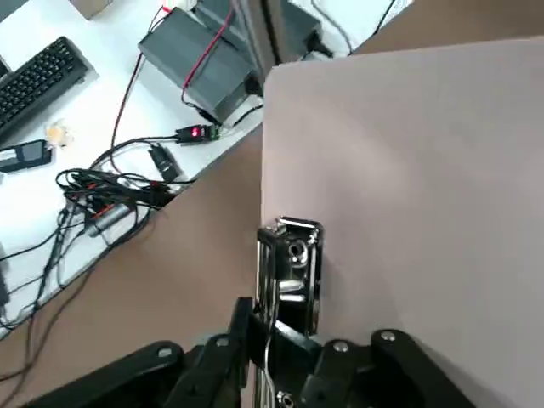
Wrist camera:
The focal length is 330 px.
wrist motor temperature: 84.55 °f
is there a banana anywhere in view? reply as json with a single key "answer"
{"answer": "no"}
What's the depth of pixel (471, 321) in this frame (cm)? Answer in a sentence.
It's roughly 10.6 centimeters from the lens.
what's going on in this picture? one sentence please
a black gripper reaches up to a shiny metal piece at the edge of a flat pale panel, with a white table holding a keyboard and tangled cables off to the left.
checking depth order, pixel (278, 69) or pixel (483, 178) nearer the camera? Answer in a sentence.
Pretty sure it's pixel (483, 178).
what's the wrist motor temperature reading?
84.55 °f
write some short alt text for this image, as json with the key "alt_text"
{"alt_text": "robot gripper by a pale panel, next to a white table cluttered with electronics and wires"}
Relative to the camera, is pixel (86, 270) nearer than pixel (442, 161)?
no
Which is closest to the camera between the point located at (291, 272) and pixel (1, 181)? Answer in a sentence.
It's the point located at (291, 272).
